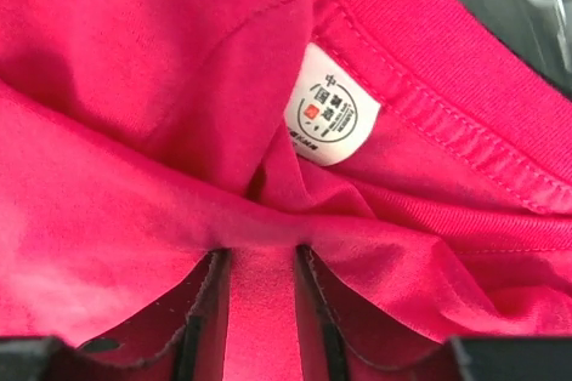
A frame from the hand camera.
**how far ahead of the gripper tips is the shirt at (91, 56) along its axis
I need it in m.**
Approximately 0.019 m

**How much more must the gripper move forward for its fingers to be level with the white neck label at (328, 121) (m)?**
Approximately 0.012 m

**is the shirt at (91, 56) left of the jaws**
Yes

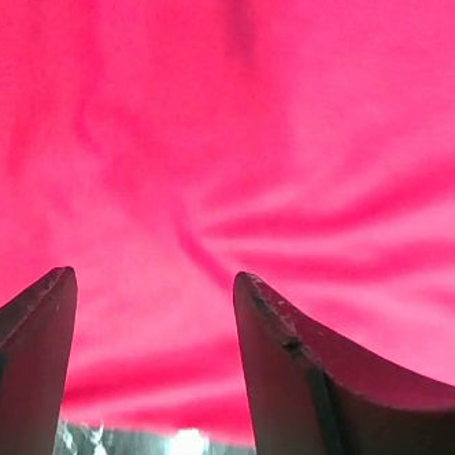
**how far ahead of the gripper tips is the bright magenta-pink short-sleeved cloth t-shirt at (269, 88) along its axis
I need it in m.**
Approximately 0.067 m

**is the bright magenta-pink short-sleeved cloth t-shirt at (269, 88) left of the jaws**
No

